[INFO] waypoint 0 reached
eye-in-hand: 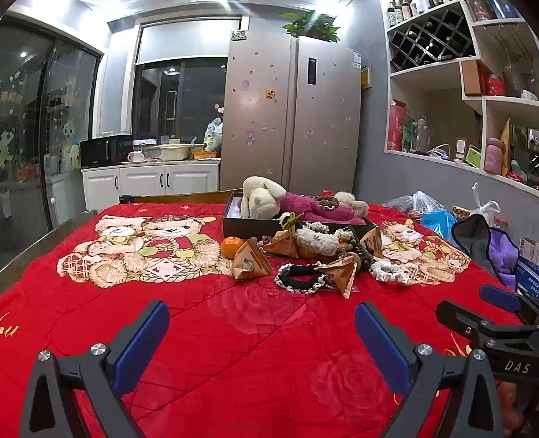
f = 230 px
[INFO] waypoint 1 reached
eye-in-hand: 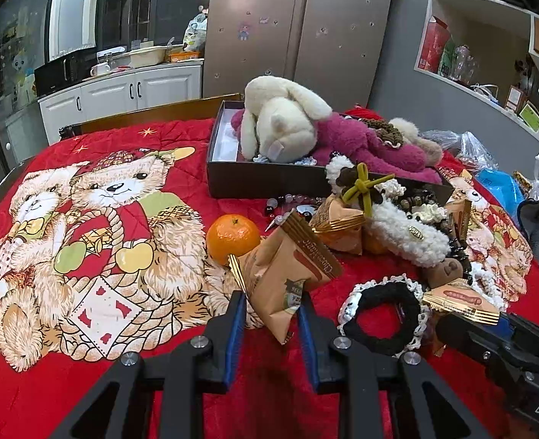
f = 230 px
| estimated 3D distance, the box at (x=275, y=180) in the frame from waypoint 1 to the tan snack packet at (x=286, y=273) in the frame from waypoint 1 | 13.0 cm |
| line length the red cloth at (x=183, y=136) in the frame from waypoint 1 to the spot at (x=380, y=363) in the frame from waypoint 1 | 35.9 cm |
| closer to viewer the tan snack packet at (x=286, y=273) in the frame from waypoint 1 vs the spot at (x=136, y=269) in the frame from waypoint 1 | the tan snack packet at (x=286, y=273) in the frame from waypoint 1 |
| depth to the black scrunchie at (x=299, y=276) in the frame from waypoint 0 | 31.4 cm |
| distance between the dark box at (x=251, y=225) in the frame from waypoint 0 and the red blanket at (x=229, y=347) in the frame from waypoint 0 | 25.8 cm |
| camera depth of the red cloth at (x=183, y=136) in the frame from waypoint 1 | 32.5 cm |
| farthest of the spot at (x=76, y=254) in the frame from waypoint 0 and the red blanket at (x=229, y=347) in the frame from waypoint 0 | the spot at (x=76, y=254) in the frame from waypoint 0 |
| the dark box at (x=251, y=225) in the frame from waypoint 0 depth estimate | 41.7 cm |
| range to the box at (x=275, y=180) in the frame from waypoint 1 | 21.6 cm |
